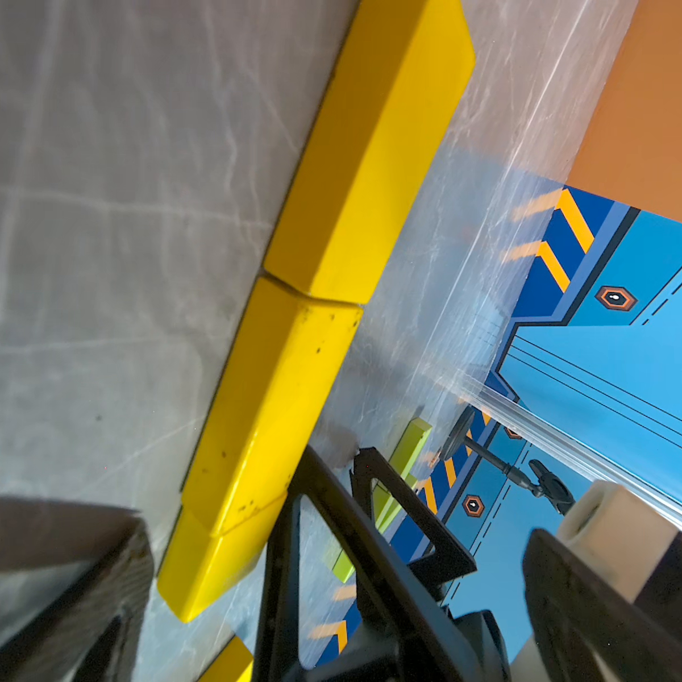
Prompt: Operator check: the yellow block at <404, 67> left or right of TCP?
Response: Right

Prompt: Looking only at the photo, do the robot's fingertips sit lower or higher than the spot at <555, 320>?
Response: Lower

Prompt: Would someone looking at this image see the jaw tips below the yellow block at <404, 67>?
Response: Yes

